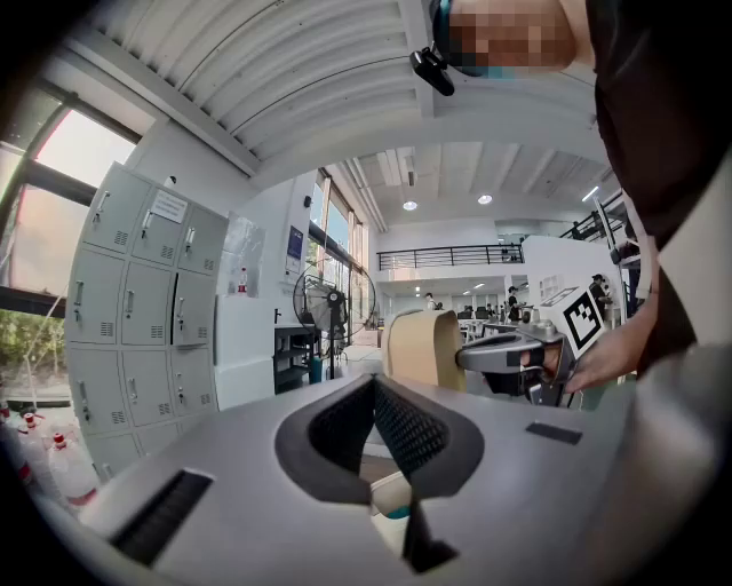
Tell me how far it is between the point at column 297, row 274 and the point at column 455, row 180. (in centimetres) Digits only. 563
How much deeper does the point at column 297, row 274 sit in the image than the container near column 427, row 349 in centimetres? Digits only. 230
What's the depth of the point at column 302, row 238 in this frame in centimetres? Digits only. 256
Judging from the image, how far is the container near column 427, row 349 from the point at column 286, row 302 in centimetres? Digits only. 238
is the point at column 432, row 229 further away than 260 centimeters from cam Yes.
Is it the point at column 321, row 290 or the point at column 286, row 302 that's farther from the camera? point at column 321, row 290
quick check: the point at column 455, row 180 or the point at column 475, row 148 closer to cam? point at column 475, row 148
